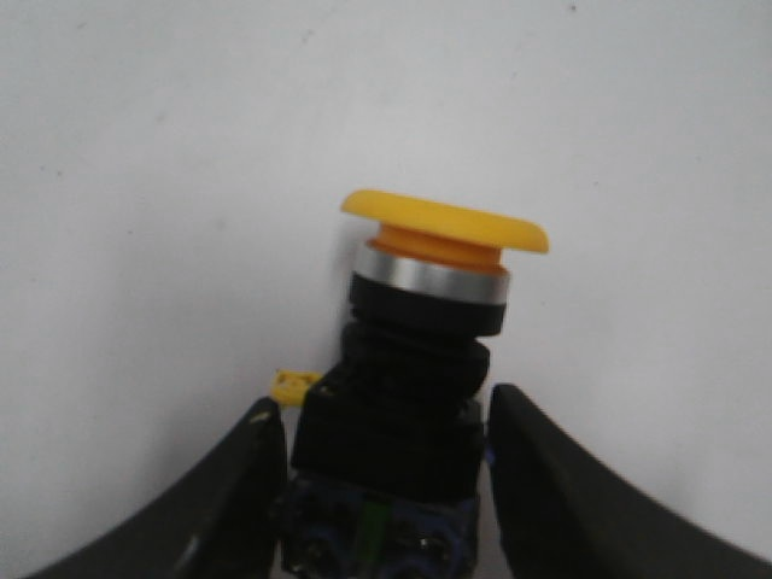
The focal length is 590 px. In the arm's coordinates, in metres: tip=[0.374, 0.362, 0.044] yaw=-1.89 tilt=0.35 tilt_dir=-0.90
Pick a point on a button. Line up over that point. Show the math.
Button: pixel (422, 326)
Where the gripper would land: (397, 438)
Gap right in the image ~ 0.003 m
Gap up in the image ~ 0.024 m
Image right, in the arm's axes = (cos(yaw), sin(yaw)) = (cos(-1.89), sin(-1.89)) = (-0.314, -0.949)
Image up, in the arm's axes = (-sin(yaw), cos(yaw)) = (0.949, -0.314)
Move = gap right * image right + gap up * image up = 0.003 * (-0.314, -0.949) + 0.024 * (0.949, -0.314) = (0.022, -0.010) m
Goal = tip + move = (0.374, 0.362) + (0.022, -0.010) = (0.396, 0.352) m
Distance to move = sqrt(0.022**2 + (-0.010)**2) = 0.024 m
Lined up before the move (within 0.02 m)? 0.024 >= 0.02, so no
